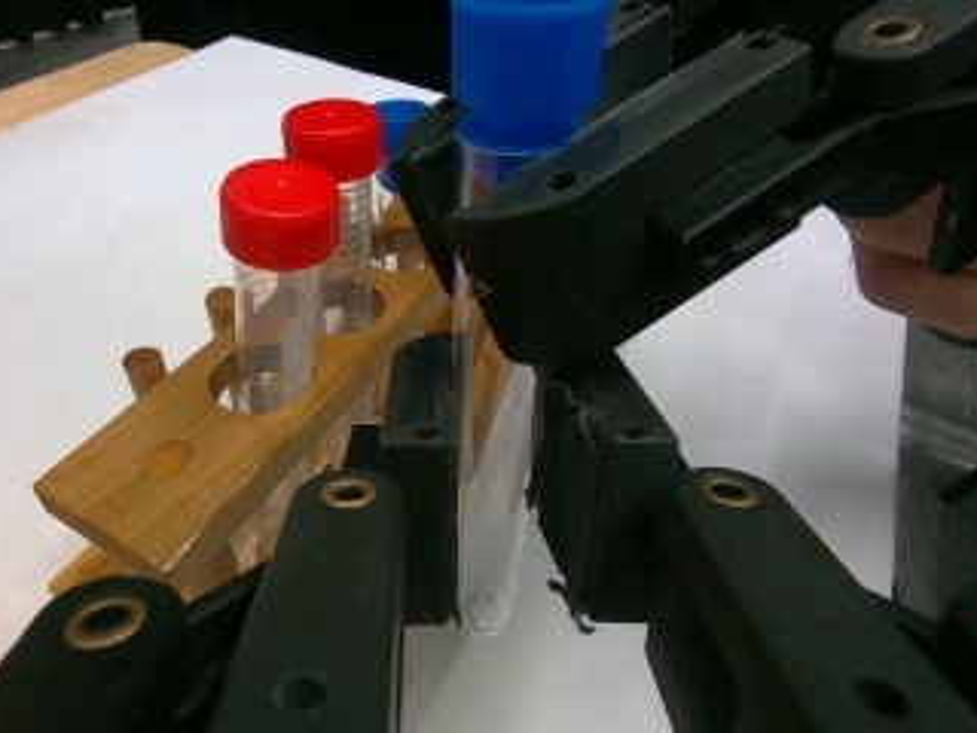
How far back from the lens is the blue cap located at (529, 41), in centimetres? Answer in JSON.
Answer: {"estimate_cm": 5.6}
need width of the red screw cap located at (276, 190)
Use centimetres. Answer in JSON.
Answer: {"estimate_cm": 1.9}
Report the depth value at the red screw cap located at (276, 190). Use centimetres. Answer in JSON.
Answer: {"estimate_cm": 11.4}
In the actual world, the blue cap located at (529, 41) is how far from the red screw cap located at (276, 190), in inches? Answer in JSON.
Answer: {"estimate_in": 2.7}
